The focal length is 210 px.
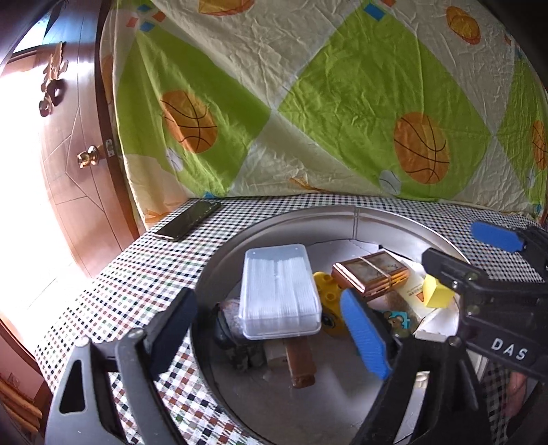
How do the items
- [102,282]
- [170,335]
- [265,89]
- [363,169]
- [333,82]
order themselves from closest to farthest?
[170,335] < [102,282] < [333,82] < [265,89] < [363,169]

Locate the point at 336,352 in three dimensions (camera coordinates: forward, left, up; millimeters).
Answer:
(155, -60, -103)

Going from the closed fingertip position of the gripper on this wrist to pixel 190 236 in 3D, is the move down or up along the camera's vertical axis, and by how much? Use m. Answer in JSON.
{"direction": "up", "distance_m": 0.031}

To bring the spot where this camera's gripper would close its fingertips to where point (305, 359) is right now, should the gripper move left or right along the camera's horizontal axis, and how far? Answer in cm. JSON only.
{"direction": "right", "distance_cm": 2.4}

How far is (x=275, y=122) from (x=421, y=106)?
31.5cm

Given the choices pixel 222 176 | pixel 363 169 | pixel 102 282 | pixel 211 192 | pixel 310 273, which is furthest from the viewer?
pixel 211 192

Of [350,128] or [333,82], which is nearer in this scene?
[333,82]

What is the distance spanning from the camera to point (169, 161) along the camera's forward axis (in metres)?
0.472

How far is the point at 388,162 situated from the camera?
37.1cm

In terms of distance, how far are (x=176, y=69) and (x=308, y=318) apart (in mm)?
526

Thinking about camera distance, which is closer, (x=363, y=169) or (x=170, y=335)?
(x=170, y=335)

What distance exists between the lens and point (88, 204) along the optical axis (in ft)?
1.838

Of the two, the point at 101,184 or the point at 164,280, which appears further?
the point at 101,184

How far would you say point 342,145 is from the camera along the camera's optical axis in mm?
381

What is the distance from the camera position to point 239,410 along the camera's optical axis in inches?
4.47

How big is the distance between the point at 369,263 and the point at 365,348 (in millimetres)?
113

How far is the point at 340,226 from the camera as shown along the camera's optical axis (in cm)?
27.5

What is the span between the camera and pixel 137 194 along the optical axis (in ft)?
1.619

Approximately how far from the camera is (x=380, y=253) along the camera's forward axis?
0.191 metres

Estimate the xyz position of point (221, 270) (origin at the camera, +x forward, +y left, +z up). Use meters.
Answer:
(0.211, 0.048, -0.038)

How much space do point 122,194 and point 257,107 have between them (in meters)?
0.472

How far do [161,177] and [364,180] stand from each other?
0.516 metres

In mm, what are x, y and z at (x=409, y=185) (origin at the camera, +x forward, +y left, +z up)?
(389, -323, 110)

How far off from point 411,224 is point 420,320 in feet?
0.389

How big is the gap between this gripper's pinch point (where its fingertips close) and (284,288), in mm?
17

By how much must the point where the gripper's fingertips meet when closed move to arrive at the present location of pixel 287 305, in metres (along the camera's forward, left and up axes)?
(-0.001, -0.013, -0.011)

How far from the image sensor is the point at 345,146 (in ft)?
1.249
